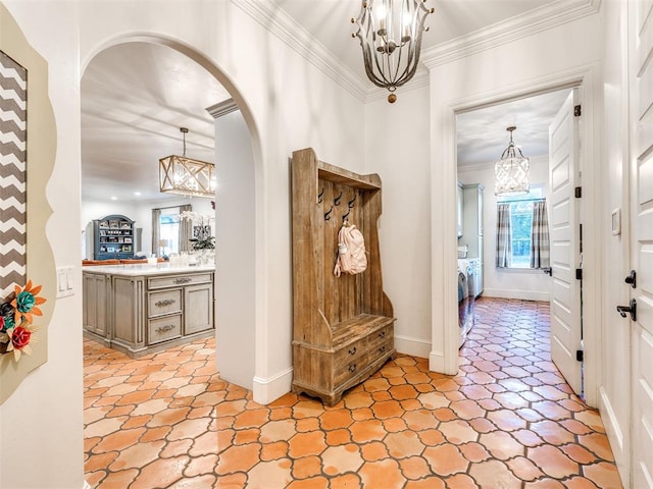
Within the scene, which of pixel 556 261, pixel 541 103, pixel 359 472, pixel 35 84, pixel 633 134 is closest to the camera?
pixel 35 84

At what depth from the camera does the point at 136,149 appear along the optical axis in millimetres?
5406

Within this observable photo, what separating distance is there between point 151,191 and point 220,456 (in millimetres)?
9111

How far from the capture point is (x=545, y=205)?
6066 millimetres

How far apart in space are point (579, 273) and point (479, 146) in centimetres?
370

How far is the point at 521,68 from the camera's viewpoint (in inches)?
96.9

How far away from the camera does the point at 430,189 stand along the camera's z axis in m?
3.06

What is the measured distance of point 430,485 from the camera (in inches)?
59.1

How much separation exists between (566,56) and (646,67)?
145 cm

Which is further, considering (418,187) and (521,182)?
(521,182)

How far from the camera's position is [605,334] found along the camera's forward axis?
2057mm

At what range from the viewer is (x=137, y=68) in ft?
9.53

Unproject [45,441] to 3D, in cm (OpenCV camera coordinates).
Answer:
(-101, 71, 114)

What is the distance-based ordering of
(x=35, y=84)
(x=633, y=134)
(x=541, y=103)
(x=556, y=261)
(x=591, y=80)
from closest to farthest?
1. (x=35, y=84)
2. (x=633, y=134)
3. (x=591, y=80)
4. (x=556, y=261)
5. (x=541, y=103)

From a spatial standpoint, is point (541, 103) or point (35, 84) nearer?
point (35, 84)

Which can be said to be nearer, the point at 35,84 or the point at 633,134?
the point at 35,84

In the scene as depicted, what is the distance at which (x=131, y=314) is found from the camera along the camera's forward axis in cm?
338

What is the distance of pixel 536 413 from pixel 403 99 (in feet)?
9.56

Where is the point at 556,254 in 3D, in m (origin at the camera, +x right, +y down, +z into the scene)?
(2.07, 0.09, 2.84)

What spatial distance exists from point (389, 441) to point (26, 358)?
1.74 meters

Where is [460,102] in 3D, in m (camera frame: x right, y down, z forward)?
(1.15, -1.22, 2.70)

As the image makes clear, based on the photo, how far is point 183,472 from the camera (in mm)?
1607

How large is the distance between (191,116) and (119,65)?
120 cm
